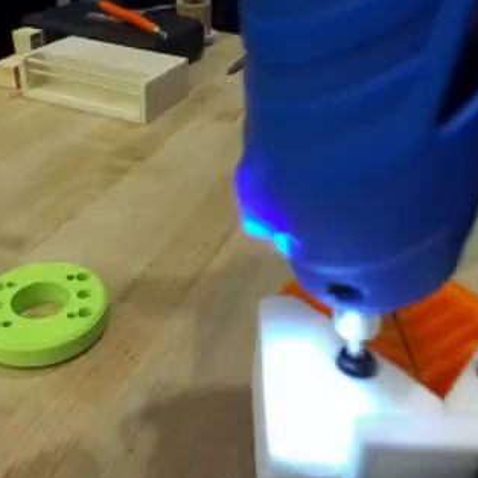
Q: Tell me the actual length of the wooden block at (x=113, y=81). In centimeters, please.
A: 21.2 cm
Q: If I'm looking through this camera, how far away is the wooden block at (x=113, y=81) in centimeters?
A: 67.4 cm
